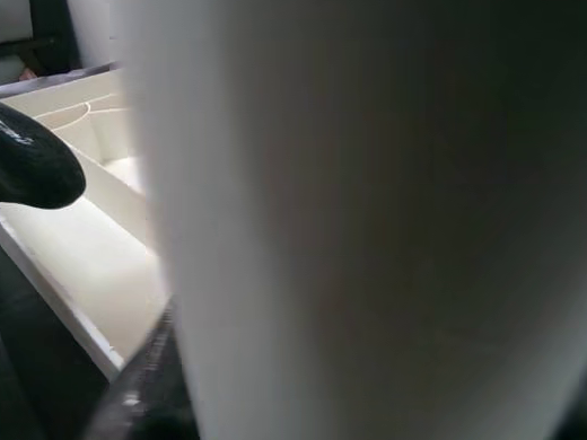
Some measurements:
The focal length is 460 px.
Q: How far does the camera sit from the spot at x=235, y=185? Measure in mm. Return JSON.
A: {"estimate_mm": 53}
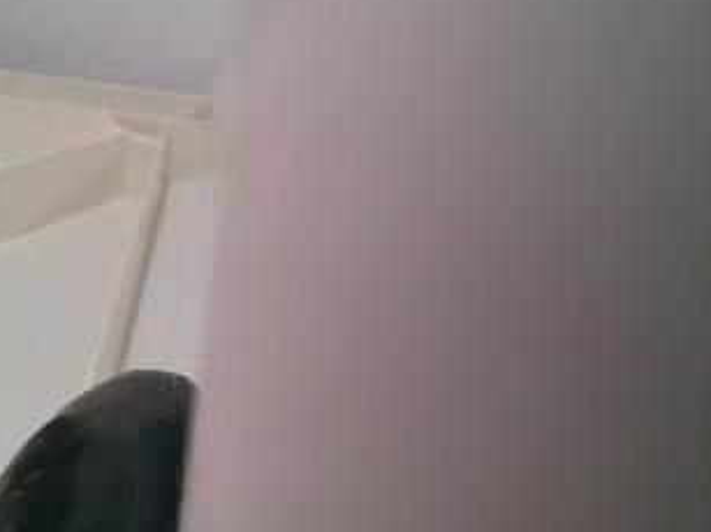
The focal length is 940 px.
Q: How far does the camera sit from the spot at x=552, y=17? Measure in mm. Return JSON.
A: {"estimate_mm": 51}
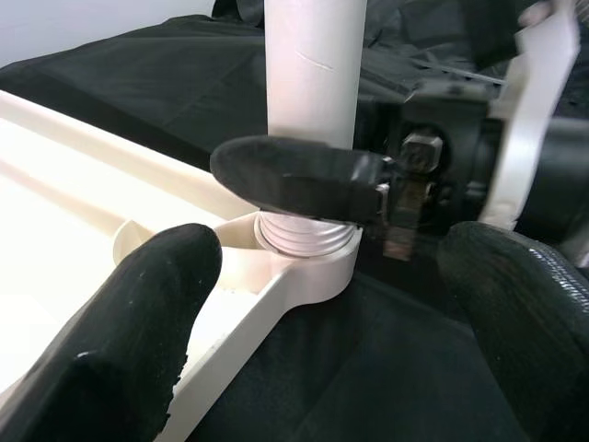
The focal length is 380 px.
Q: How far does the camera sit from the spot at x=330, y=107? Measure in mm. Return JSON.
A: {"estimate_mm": 133}
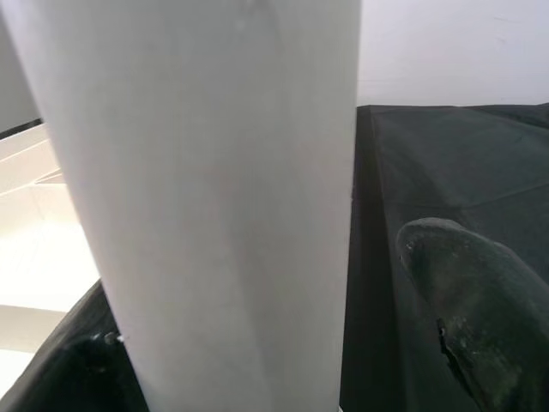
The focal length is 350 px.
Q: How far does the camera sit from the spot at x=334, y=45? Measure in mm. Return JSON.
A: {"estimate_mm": 51}
